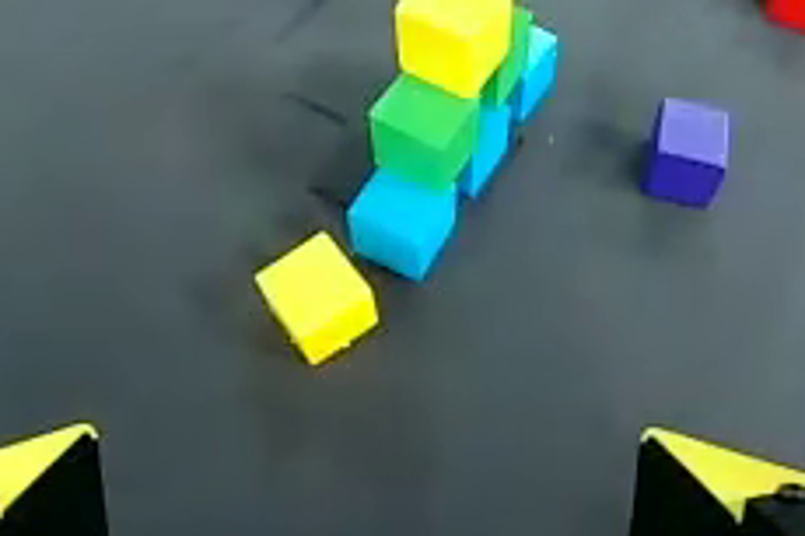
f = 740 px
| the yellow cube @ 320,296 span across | 31 millimeters |
